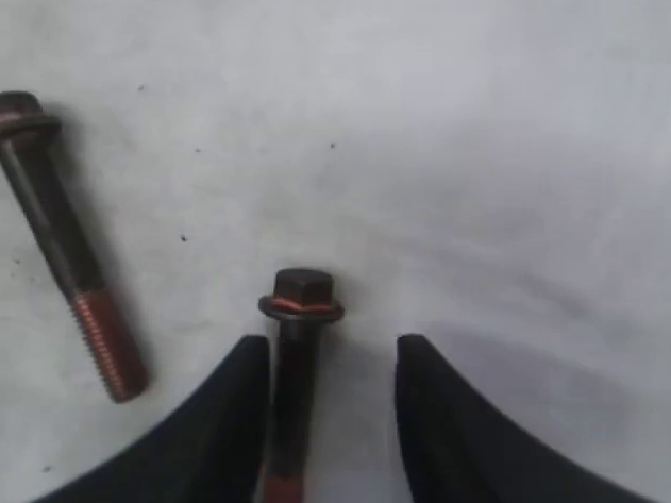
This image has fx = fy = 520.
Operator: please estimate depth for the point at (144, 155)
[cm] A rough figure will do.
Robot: 13
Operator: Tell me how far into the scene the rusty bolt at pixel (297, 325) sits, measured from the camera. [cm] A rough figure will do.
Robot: 12
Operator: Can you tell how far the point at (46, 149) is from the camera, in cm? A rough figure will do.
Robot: 12
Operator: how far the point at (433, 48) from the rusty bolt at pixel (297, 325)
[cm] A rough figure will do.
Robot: 8
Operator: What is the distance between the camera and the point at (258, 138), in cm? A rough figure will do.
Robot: 13
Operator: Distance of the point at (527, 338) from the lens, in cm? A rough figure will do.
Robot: 14
